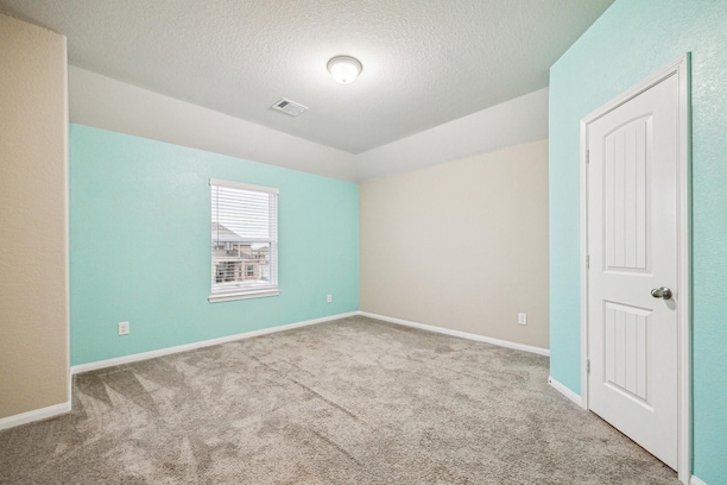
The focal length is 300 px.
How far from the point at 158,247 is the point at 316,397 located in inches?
98.5

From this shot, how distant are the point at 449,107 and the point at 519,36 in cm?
109

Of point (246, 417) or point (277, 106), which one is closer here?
point (246, 417)

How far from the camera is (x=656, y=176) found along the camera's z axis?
1.60m

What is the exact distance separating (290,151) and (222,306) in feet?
7.50

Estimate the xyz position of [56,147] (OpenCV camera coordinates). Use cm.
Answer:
(-217, -67, 213)

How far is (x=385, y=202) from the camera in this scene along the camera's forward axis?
5.05m

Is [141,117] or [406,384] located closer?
[406,384]

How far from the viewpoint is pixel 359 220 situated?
551 cm

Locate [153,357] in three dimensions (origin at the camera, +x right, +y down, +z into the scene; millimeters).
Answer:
(-2311, 1266, 3298)

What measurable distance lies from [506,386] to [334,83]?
310 cm

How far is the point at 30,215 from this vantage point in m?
2.05

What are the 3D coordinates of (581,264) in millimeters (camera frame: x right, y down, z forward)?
(1590, 161, 2159)

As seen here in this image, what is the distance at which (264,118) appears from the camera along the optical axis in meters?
3.51

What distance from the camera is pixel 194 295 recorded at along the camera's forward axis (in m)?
3.64

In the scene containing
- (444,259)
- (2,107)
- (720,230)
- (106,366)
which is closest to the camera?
(720,230)

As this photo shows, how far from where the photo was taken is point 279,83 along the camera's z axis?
2.79m

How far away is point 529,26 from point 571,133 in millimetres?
826

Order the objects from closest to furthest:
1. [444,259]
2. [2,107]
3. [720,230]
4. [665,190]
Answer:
[720,230] < [665,190] < [2,107] < [444,259]

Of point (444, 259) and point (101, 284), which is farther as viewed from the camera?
point (444, 259)

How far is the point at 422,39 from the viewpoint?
220cm

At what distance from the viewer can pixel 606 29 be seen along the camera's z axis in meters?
1.92

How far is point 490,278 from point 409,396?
6.63 ft
